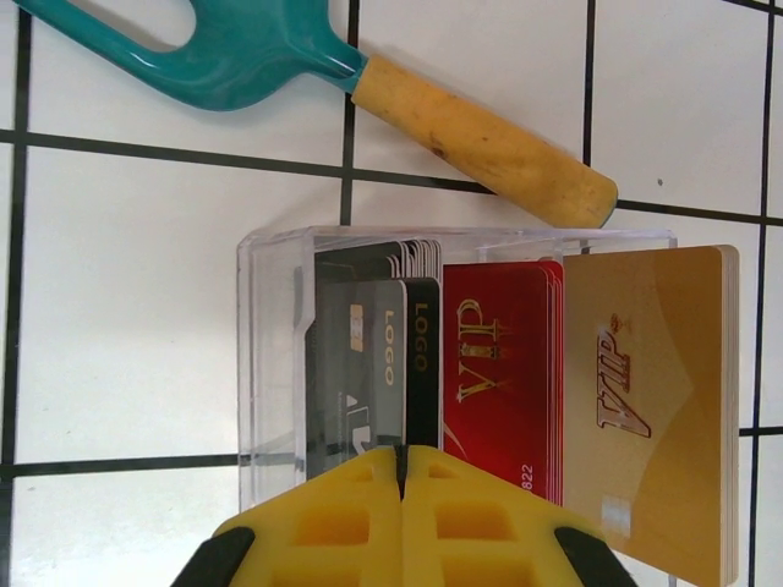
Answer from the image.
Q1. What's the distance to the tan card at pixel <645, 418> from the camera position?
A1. 12.8 cm

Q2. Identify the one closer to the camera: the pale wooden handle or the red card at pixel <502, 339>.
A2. the red card

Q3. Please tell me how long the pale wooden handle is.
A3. 9.8 cm

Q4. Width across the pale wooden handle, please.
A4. 2.2 cm

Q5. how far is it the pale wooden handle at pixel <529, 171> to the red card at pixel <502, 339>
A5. 7.0 cm

